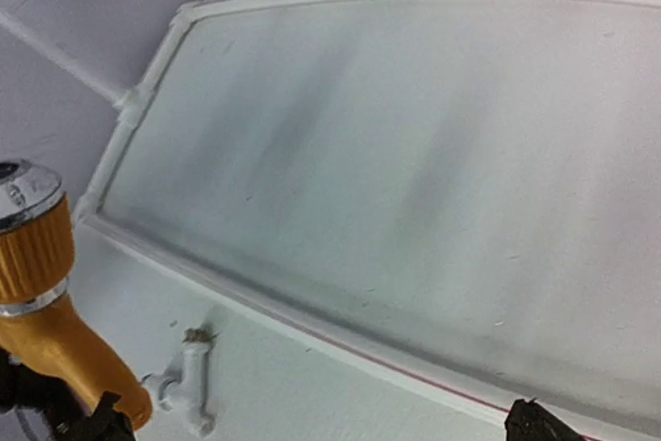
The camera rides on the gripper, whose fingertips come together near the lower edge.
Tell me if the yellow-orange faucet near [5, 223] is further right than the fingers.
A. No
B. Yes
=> A
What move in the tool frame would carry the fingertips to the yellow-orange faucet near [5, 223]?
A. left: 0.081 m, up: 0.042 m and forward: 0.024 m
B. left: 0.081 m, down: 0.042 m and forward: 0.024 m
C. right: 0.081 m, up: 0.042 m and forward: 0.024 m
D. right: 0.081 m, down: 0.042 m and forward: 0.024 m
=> A
